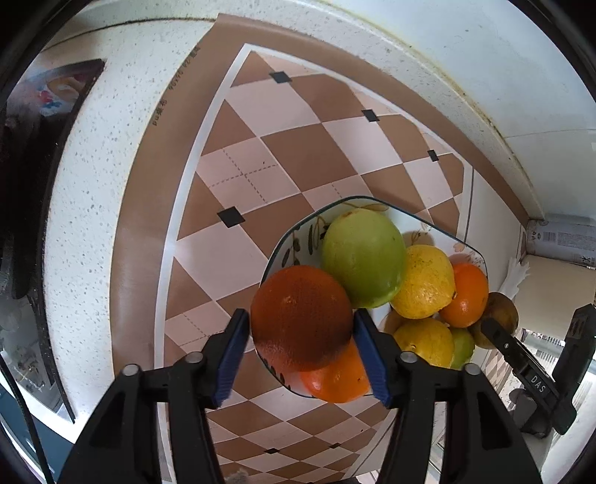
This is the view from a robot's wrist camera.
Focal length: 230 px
Which is closer: the patterned plate at 298,244, the green apple at 363,257?
=> The green apple.
Let me check the distance from the lemon at 425,283 to the green apple at 363,257.
=> 5.6 cm.
Tell me which of the dark orange at 302,317 and pixel 340,68 sits nearer to the lens.
=> The dark orange at 302,317.
Tell me the distance between the patterned plate at 298,244 and the dark orange at 302,317.
=> 6.0 cm.
Distance of the lemon at 425,283 from the lens?
=> 13.5 cm.
How much further away from here is the mat at 298,149 than pixel 343,263?
=> 3.5 cm.
Along the viewing direction, how far away is pixel 307,148?
=> 15.7 cm.
Please tell me whether pixel 287,362 or pixel 493,297 is farther from the camera.
=> Pixel 493,297.
